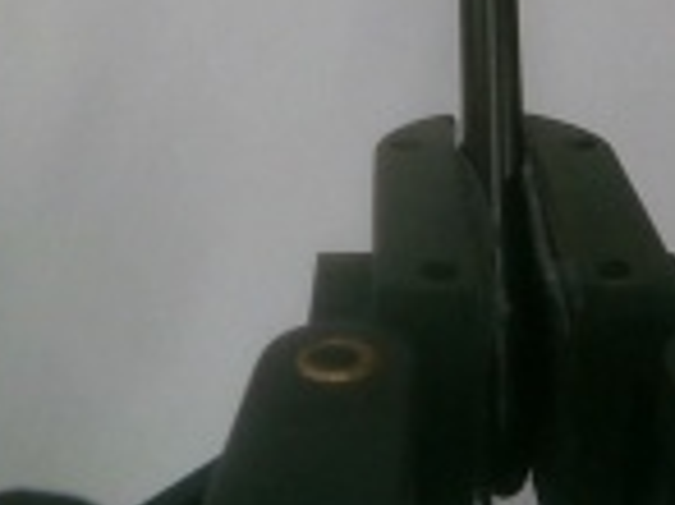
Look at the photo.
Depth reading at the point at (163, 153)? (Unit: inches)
From where the picture was taken, the point at (163, 153) is about 7.3 inches away.

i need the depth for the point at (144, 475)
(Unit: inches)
The camera sees the point at (144, 475) at a depth of 6.5 inches.

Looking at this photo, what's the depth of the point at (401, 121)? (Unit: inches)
The z-distance from the camera to the point at (401, 121) is 7.7 inches.

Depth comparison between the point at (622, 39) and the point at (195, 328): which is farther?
Ranking the point at (622, 39) and the point at (195, 328) by depth, the farther comes out as the point at (622, 39).

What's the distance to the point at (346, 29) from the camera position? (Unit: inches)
By my estimate, the point at (346, 29) is 8.0 inches from the camera.

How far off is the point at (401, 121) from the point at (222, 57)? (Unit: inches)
The actual distance between the point at (222, 57) and the point at (401, 121) is close to 1.5 inches.

